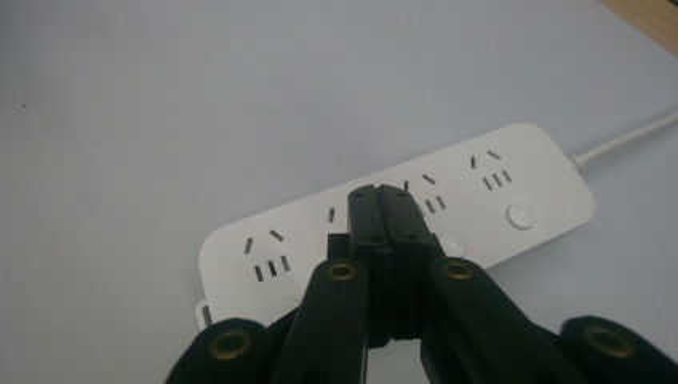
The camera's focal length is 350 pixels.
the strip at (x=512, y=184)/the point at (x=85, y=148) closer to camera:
strip at (x=512, y=184)
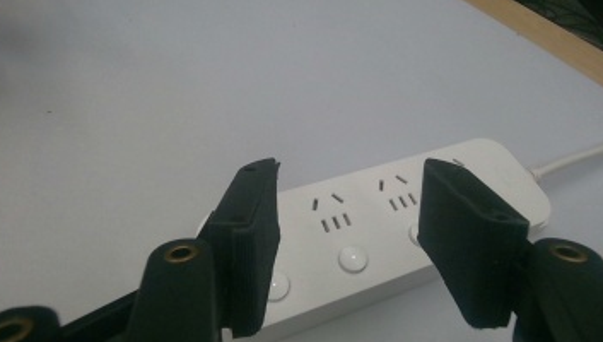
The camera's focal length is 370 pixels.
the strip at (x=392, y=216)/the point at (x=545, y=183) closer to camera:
strip at (x=392, y=216)
